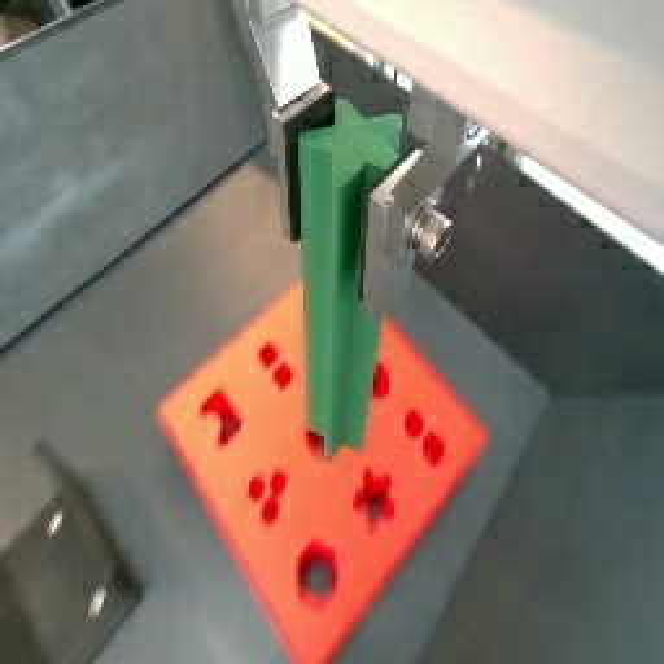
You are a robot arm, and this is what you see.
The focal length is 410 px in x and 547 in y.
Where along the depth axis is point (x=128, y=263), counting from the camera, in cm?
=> Somewhere near 53.1 cm.
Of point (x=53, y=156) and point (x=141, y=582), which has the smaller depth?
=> Should be point (x=141, y=582).
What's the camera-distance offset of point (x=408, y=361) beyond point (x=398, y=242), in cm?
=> Looks like 30.5 cm.
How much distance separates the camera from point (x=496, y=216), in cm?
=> It's about 43.7 cm away.
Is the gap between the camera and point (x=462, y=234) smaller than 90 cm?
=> yes
